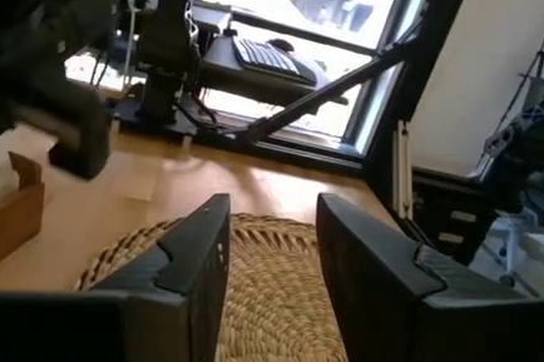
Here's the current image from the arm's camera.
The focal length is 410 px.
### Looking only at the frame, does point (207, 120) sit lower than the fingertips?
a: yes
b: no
b: no

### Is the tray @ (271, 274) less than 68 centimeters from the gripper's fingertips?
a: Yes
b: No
a: Yes

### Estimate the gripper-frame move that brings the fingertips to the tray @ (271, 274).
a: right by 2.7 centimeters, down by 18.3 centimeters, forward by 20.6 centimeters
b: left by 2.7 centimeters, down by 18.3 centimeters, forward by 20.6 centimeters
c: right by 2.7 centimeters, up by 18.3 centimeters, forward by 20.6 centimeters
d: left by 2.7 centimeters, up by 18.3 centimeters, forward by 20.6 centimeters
a: right by 2.7 centimeters, down by 18.3 centimeters, forward by 20.6 centimeters

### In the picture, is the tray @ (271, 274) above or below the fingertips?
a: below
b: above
a: below

